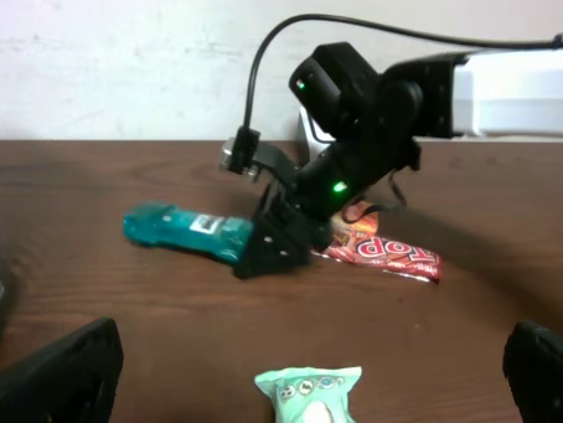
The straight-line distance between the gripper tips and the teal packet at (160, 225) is thirty-six centimetres.
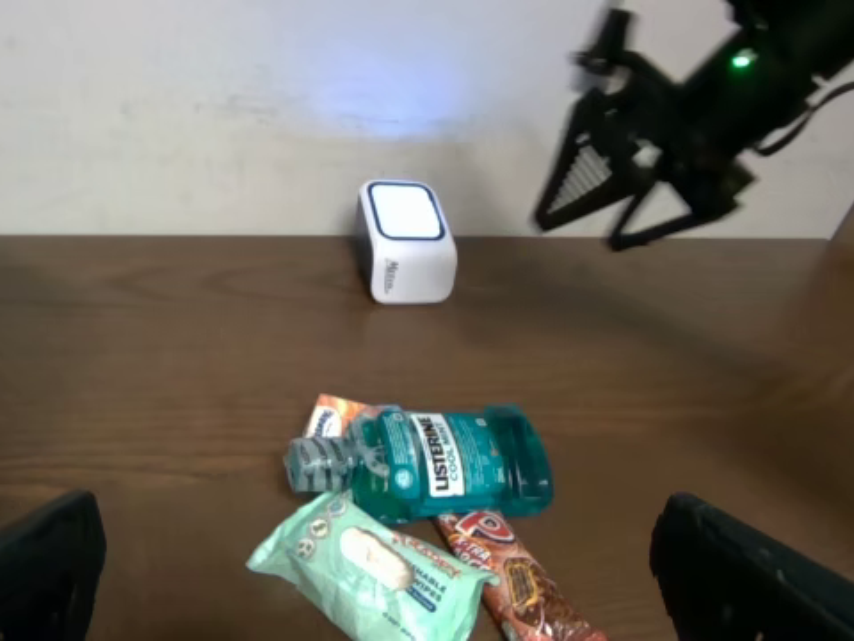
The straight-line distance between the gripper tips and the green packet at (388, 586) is twenty-four centimetres.
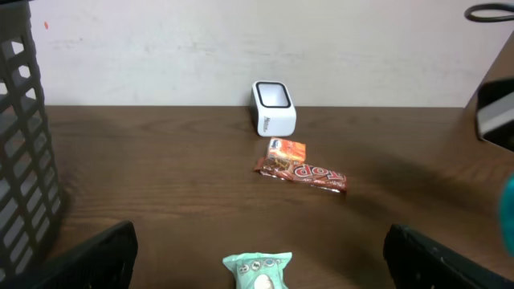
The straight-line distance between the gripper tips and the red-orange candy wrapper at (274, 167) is thirty-nine centimetres.
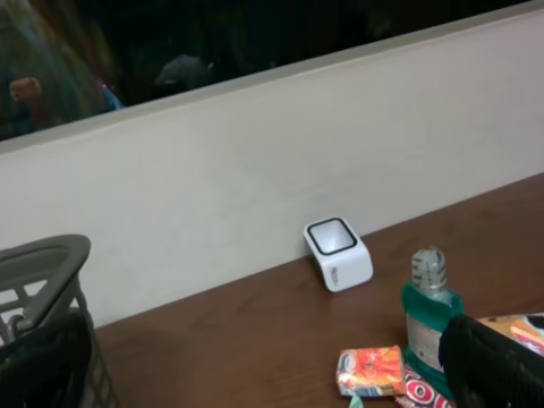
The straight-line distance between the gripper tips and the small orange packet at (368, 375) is thirty-seven centimetres.
